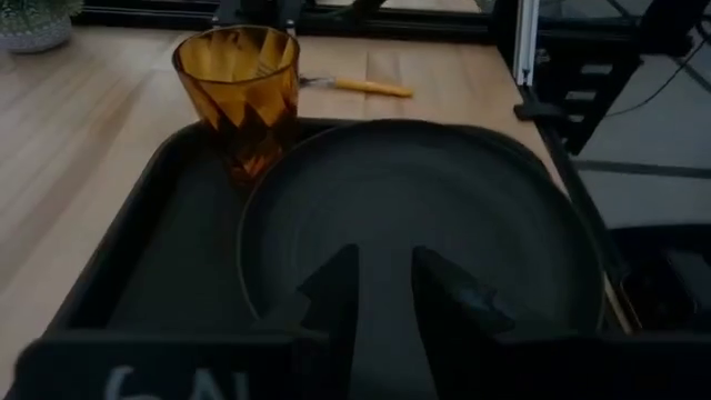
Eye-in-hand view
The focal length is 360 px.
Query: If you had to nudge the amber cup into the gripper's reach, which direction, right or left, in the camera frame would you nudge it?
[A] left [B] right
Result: B
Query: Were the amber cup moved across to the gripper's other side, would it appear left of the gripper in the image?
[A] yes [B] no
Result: B
